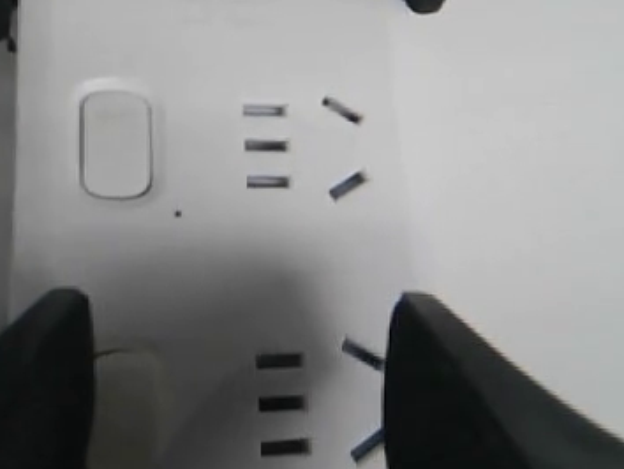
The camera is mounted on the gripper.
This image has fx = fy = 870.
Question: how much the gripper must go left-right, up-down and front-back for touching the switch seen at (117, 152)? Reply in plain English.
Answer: 0.8 inches left, 1.0 inches up and 1.3 inches forward in the gripper frame.

